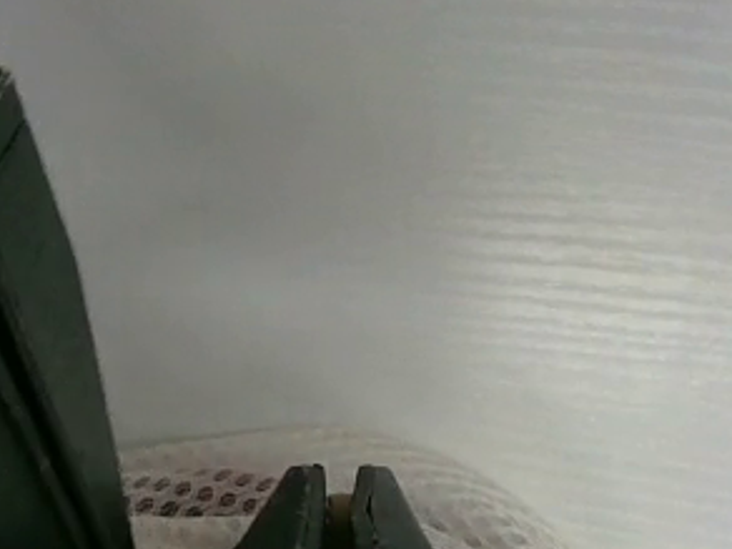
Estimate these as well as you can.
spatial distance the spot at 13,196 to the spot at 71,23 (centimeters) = 14.3
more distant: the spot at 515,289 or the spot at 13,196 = spot at 515,289
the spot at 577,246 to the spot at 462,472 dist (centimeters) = 5.9
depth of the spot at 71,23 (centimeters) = 21.8
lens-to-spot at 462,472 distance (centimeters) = 23.0
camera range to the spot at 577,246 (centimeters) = 22.2
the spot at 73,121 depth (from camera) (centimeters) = 22.2
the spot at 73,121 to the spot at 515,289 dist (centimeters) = 10.6
